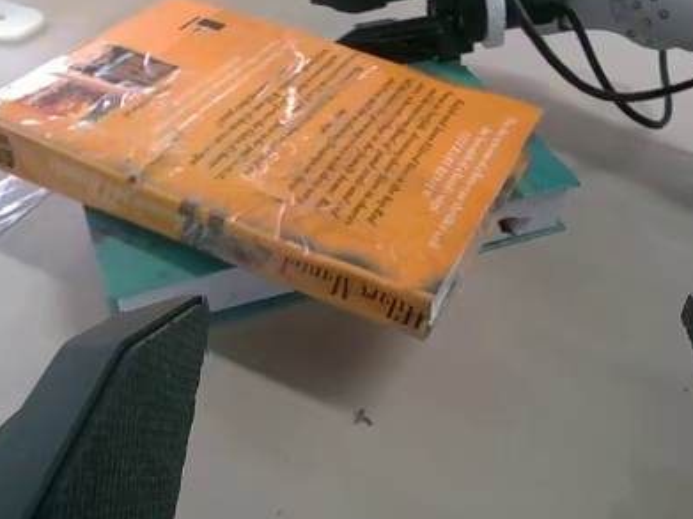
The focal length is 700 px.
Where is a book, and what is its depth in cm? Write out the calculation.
Location: (327, 167)
Endpoints: (38, 69), (490, 225)
Apparent size = sqrt((490 - 38)**2 + (225 - 69)**2) = 478 px
Real size ~ 22.4 cm
Distance = focal length * real size / apparent size = 700 * 22.4 / 478 = 32.8 cm
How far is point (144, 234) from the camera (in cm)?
30.0
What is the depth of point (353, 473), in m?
0.260
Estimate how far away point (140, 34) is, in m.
0.362
